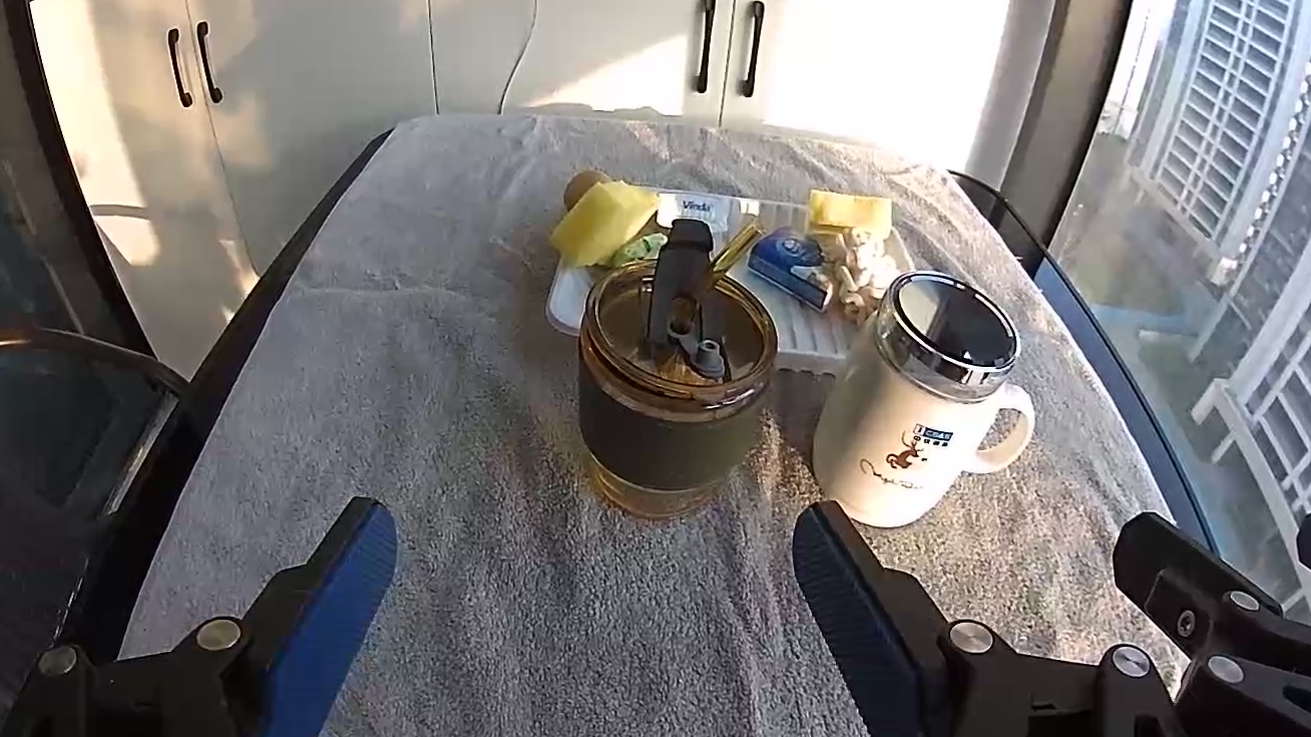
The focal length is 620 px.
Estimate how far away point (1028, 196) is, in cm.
71.4
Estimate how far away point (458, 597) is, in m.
0.274
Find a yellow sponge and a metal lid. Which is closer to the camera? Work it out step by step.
Yellow sponge: pixel (614, 210), depth ≈ 38.8 cm
Metal lid: pixel (937, 332), depth ≈ 25.6 cm
Depths: 25.6 < 38.8
Closer: metal lid
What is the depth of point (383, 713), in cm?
22.9
